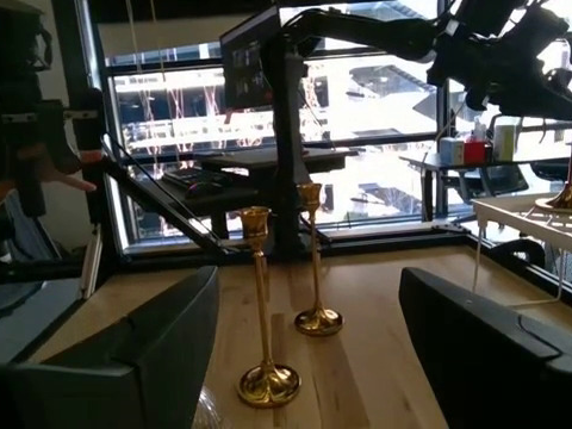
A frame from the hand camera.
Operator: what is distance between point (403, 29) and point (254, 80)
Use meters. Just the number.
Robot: 1.012
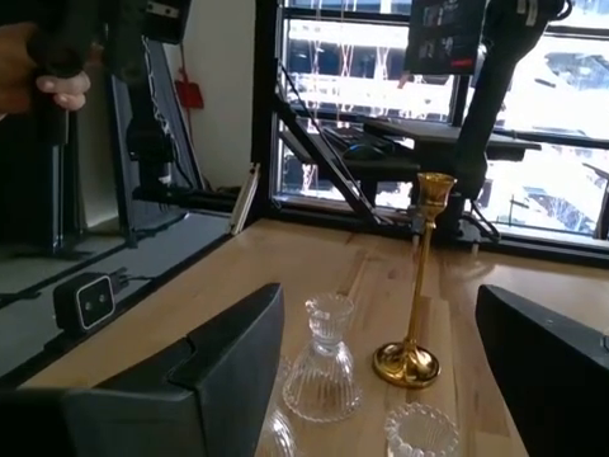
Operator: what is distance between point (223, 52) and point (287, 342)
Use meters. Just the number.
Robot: 3.557
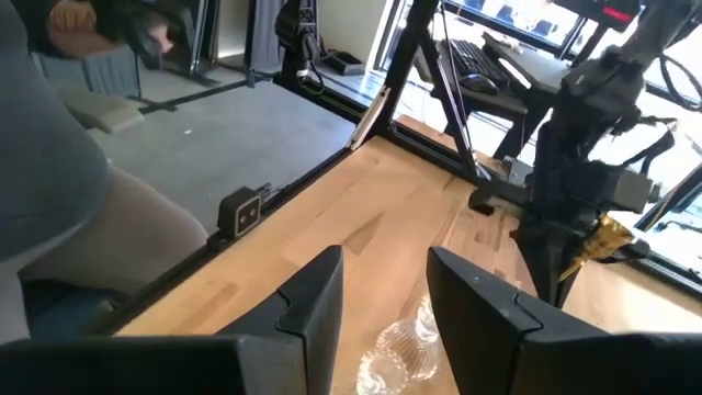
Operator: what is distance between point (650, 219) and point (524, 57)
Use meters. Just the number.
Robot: 1.792
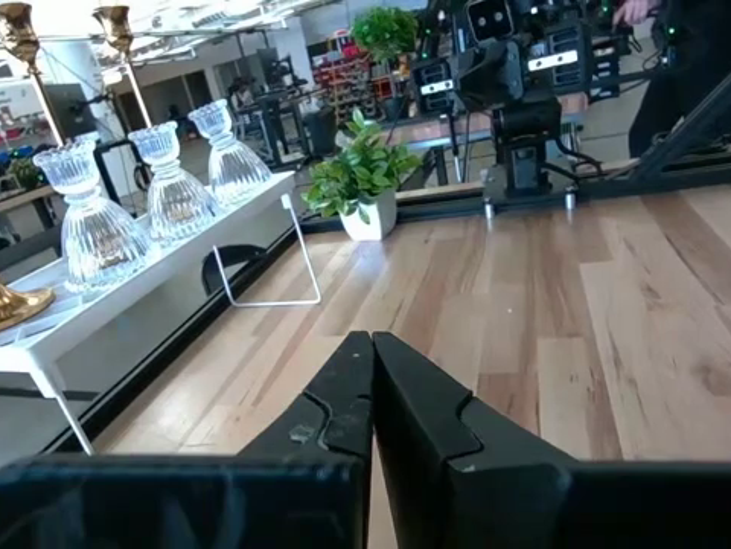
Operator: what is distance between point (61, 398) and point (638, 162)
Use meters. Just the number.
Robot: 0.716
